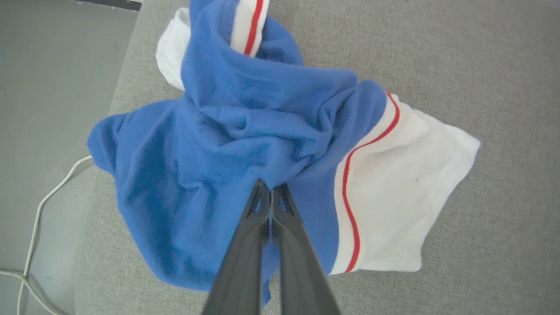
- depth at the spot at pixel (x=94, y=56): 623 mm
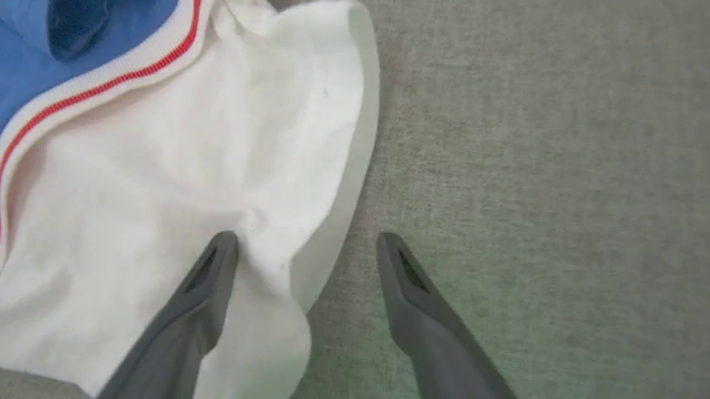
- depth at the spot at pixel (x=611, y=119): 121 mm
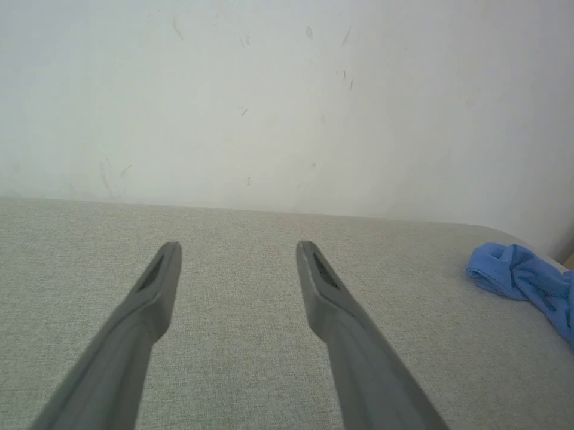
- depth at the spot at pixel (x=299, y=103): 531 mm
